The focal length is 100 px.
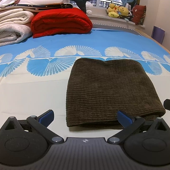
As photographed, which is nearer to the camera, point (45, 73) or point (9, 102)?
point (9, 102)

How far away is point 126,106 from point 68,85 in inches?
7.13

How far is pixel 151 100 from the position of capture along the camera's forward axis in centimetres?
28.1

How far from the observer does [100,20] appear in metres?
1.18

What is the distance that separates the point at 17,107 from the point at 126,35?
3.798ft

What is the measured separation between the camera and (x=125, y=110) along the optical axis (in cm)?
24.5

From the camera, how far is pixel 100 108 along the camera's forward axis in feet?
0.81

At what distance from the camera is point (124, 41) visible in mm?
783

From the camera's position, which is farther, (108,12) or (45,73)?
(108,12)

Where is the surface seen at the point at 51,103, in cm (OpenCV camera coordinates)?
(-11.3, 6.3, 30.9)

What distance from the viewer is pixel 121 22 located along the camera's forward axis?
1.19 metres

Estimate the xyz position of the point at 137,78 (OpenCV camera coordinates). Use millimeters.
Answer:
(205, -27, 344)

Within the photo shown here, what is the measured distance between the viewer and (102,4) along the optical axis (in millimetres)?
1595

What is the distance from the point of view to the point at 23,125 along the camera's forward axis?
0.08 metres

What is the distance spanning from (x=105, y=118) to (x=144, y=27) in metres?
1.73

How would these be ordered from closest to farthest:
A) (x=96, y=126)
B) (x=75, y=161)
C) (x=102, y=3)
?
(x=75, y=161) → (x=96, y=126) → (x=102, y=3)

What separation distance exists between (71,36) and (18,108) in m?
0.74
